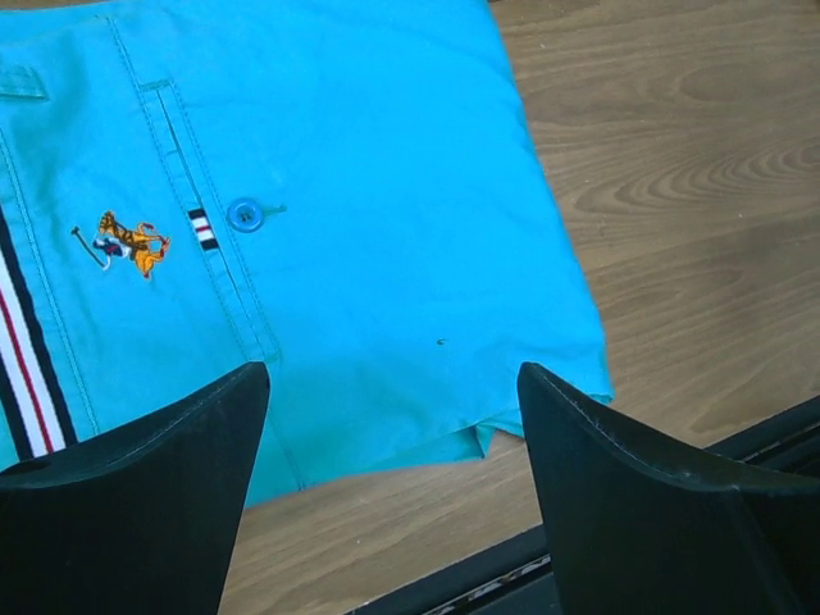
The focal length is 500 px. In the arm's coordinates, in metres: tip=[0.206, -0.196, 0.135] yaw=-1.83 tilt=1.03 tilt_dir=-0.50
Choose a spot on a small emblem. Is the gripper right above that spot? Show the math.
Small emblem: at (144, 246)
Going straight down, the gripper lands at: (328, 373)
Error right in the picture ≈ -0.079 m
Error up in the picture ≈ 0.053 m
Picture right, in the arm's axes = (cos(yaw), sin(yaw)) = (cos(-1.83), sin(-1.83)) = (-0.256, -0.967)
Picture up, in the arm's axes = (-sin(yaw), cos(yaw)) = (0.967, -0.256)
Move = error right * picture right + error up * picture up = -0.079 * (-0.256, -0.967) + 0.053 * (0.967, -0.256) = (0.071, 0.063) m
Target = tip + move = (0.206, -0.196) + (0.071, 0.063) = (0.277, -0.133) m
Length of the move = sqrt(0.071^2 + 0.063^2) = 0.095 m
Lined up (within 0.02 m)? 0.095 >= 0.02, so no
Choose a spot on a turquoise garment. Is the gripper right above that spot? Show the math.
Turquoise garment: at (408, 269)
Going straight down, the gripper lands at: (328, 373)
Error right in the picture ≈ 0.041 m
Error up in the picture ≈ 0.052 m
Picture right, in the arm's axes = (cos(yaw), sin(yaw)) = (cos(-1.83), sin(-1.83)) = (-0.256, -0.967)
Picture up, in the arm's axes = (-sin(yaw), cos(yaw)) = (0.967, -0.256)
Move = error right * picture right + error up * picture up = 0.041 * (-0.256, -0.967) + 0.052 * (0.967, -0.256) = (0.040, -0.053) m
Target = tip + move = (0.206, -0.196) + (0.040, -0.053) = (0.246, -0.249) m
Length of the move = sqrt(0.040^2 + (-0.053)^2) = 0.066 m
Lined up (within 0.02 m)? 0.066 >= 0.02, so no
